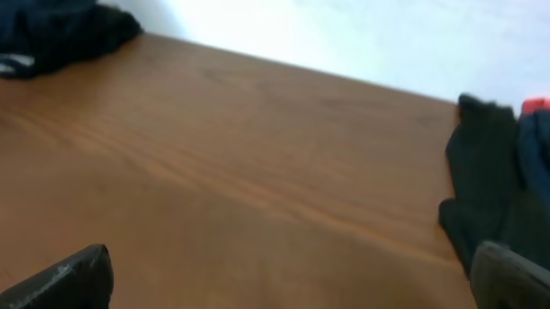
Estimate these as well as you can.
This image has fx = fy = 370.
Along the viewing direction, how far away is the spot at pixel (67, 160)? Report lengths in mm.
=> 379
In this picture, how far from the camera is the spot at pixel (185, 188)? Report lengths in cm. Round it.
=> 36
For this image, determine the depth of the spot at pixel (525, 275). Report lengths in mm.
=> 72
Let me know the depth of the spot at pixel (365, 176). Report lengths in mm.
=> 394
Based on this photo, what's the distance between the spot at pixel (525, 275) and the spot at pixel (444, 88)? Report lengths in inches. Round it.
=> 21
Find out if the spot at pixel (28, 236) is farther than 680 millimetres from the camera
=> No
